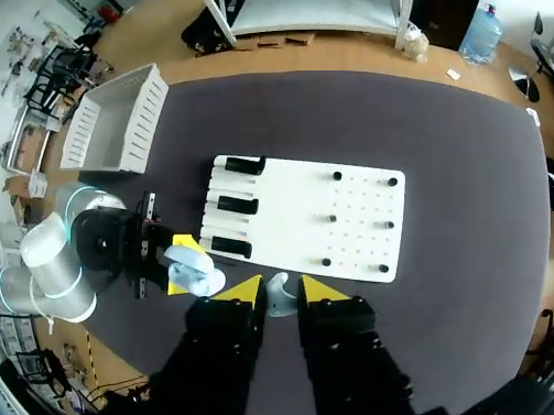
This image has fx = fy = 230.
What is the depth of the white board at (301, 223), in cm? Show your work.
Physical size ≈ 15.8 cm
Endpoints: (297, 271), (308, 161)
Size in pixels = √((308 − 297)² + (271 − 161)²) = 111 px
Distance from the camera = focal length × physical size ÷ size in pixels = 230 × 15.8 ÷ 111 = 32.7 cm
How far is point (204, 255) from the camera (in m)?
0.17
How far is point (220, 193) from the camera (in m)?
0.36
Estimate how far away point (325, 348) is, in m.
0.07
